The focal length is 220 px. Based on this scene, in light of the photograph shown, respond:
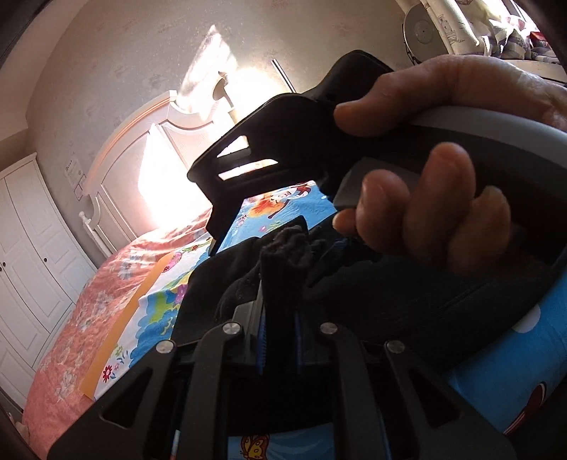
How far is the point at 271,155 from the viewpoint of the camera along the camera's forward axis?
0.357 feet

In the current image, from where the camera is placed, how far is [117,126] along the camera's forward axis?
87.9 cm

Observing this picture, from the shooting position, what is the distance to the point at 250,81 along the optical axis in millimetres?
772

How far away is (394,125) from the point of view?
0.068 m

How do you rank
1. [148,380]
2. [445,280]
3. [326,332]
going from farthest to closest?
[445,280] → [326,332] → [148,380]

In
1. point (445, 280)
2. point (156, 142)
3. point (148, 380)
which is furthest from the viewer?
point (156, 142)

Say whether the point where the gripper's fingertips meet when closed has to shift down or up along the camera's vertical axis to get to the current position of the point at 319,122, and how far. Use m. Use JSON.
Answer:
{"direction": "up", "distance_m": 0.086}

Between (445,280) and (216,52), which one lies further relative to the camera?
(216,52)

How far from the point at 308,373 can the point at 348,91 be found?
11.3cm

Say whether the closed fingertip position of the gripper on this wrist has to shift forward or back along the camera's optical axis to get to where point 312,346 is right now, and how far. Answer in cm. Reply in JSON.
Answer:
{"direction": "back", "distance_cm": 5.5}

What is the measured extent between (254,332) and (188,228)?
81.2 centimetres

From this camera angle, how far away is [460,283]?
124 millimetres

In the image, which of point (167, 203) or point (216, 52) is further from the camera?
point (167, 203)

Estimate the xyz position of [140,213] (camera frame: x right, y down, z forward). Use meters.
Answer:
(-0.851, -0.115, 1.108)

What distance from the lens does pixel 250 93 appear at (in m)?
0.799

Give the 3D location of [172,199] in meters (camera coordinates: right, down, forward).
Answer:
(-0.578, -0.176, 1.044)

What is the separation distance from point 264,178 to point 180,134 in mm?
976

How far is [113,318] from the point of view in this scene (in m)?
0.497

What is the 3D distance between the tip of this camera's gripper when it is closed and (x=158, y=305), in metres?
0.418

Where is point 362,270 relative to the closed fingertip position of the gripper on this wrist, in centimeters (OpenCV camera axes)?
(7.4, -0.1, 5.9)

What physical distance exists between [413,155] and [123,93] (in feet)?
4.559

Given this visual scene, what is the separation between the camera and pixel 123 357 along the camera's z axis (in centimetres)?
29.6

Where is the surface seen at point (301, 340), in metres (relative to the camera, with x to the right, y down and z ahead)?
(0.008, 0.042, 0.078)

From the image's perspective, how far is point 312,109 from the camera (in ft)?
0.289

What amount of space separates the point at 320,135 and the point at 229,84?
0.896m

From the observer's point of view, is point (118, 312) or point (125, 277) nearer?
point (118, 312)

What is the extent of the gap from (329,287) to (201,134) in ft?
3.057
